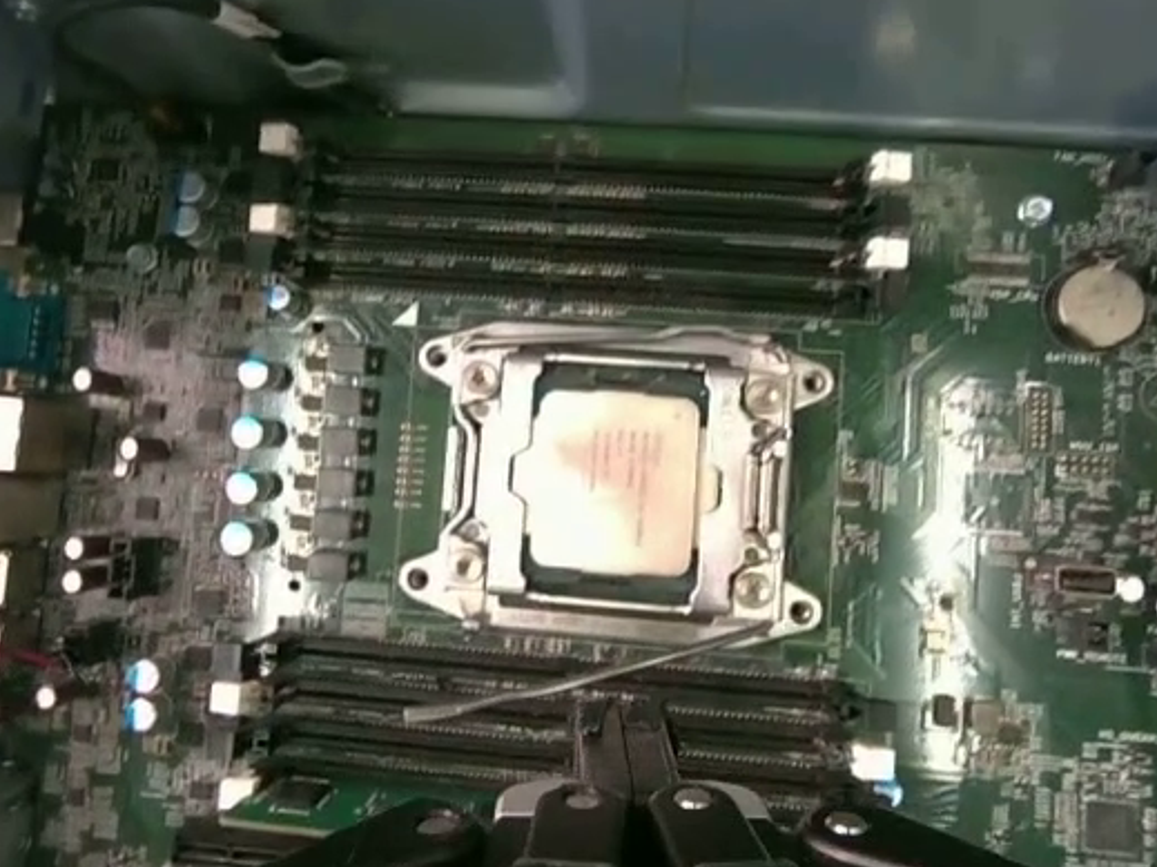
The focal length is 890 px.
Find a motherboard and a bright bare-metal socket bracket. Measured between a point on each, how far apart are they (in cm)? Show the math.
Motherboard: at (464, 413), depth ≈ 22.0 cm
Bright bare-metal socket bracket: at (756, 382), depth ≈ 21.4 cm
Gap in the image plane ≈ 7.1 cm
Depth gap = 22.0 - 21.4 = 0.6 cm
Total distance = √(gap in the image plane² + depth gap²) = √(7.1² + 0.6²) = 7.1 cm
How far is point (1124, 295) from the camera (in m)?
0.21
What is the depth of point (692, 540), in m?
0.21
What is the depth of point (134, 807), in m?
0.22
